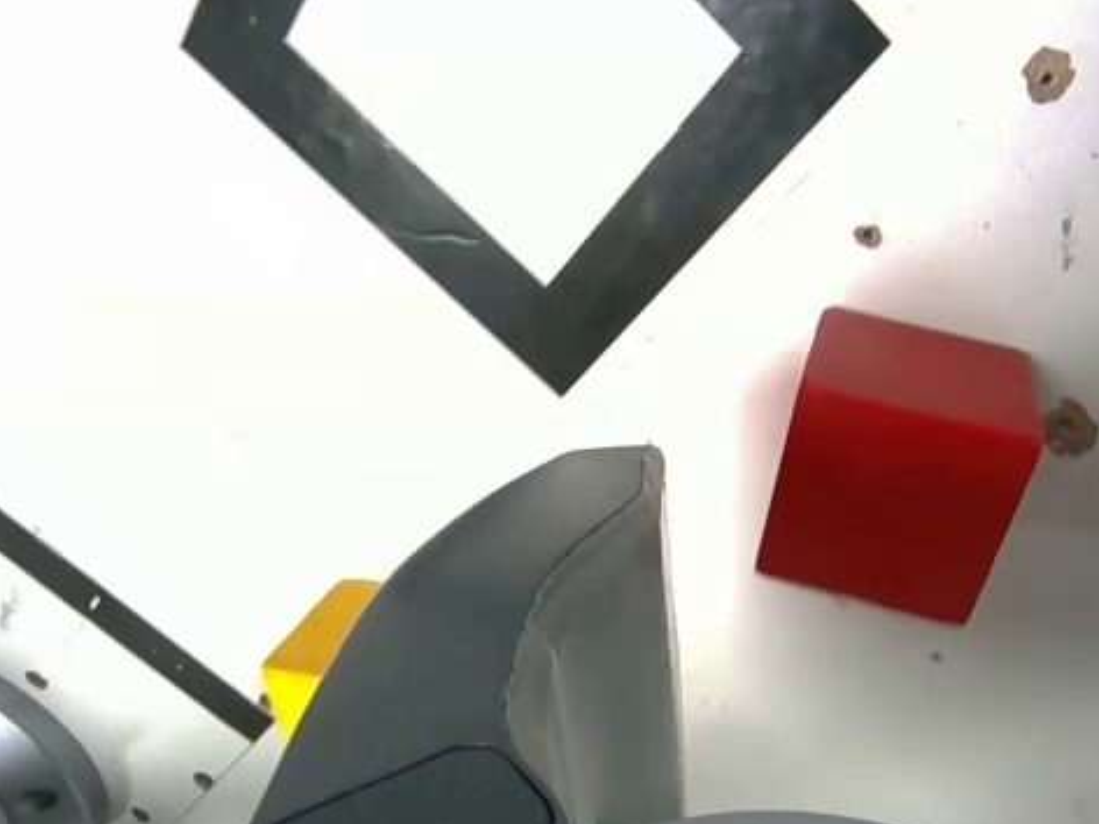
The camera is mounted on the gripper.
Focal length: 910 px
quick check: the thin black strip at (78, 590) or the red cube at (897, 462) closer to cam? the red cube
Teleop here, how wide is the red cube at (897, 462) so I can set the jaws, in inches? 1.5 inches
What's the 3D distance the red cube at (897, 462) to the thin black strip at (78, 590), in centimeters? 27.1 centimeters
